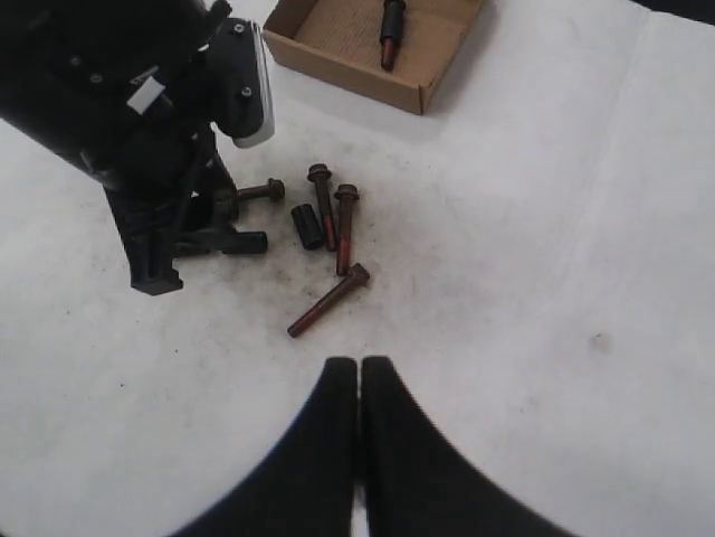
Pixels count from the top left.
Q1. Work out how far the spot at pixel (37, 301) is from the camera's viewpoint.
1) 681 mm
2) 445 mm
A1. 2

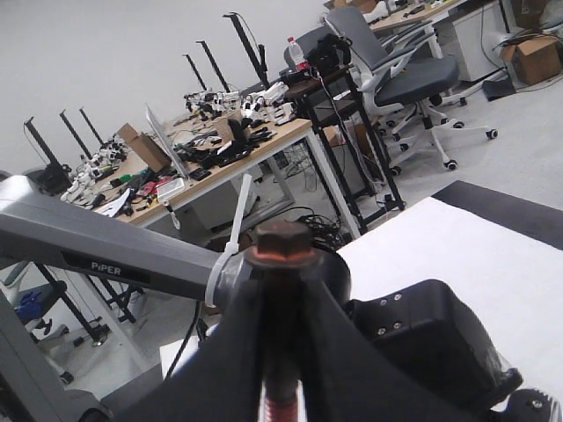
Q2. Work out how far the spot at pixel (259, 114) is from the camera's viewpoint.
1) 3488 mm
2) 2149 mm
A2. 2

